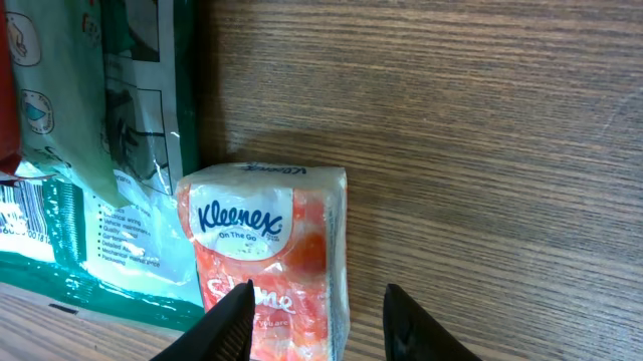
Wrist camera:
what is distance of the point at (274, 261) to the camera
[inches]
=> I'd say 4.1 inches.
Compute the depth of the point at (254, 334) in camera coordinates. [inches]
=> Roughly 4.6 inches from the viewpoint.
Let me know the depth of the point at (520, 346). [inches]
=> The camera is 4.6 inches from the point at (520, 346).
Estimate how far from the lens the point at (237, 337) is. [inches]
=> The depth is 3.1 inches.
Depth of the point at (555, 69) from the viewer? [inches]
=> 3.5 inches from the camera.
For the log: distance between the point at (237, 337) and the point at (162, 277)? [inches]
=> Somewhere around 3.4 inches.
In this picture, how far from the camera is the point at (162, 277)? [inches]
=> About 5.8 inches from the camera.
